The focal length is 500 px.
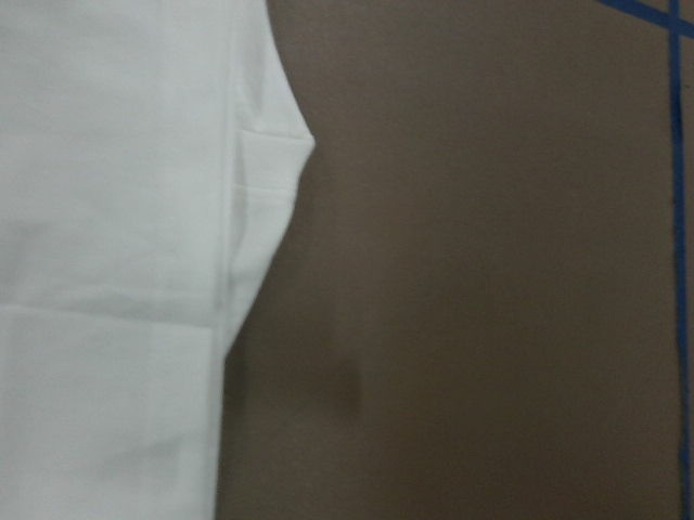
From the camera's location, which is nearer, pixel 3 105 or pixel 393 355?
pixel 3 105

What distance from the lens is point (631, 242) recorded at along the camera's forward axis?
281mm

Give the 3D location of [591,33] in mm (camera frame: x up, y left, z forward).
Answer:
(127, -136, 281)

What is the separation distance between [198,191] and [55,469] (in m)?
0.10

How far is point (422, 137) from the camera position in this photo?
229mm

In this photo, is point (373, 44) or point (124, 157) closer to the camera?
point (124, 157)

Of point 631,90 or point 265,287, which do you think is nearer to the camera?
point 265,287

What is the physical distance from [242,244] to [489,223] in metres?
0.12

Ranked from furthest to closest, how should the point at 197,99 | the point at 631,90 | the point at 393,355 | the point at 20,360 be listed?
the point at 631,90
the point at 393,355
the point at 197,99
the point at 20,360

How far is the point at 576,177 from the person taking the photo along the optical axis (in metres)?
0.27

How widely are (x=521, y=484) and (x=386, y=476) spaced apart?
73 millimetres

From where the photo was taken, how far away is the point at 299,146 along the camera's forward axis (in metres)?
0.20

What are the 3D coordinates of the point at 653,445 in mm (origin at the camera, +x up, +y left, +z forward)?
(-103, -168, 275)

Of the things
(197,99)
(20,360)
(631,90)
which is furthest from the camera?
(631,90)

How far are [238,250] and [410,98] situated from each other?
0.347 ft

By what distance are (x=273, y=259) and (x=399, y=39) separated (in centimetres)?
11.7

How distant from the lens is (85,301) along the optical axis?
17.0cm

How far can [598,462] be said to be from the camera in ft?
0.85

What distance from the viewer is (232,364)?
0.19 metres

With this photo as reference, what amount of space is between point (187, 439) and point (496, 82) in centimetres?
21.3

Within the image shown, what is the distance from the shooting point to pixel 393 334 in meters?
0.22

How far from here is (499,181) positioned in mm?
246

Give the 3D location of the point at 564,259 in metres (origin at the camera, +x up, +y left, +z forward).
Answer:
(-0.001, -0.112, 0.259)
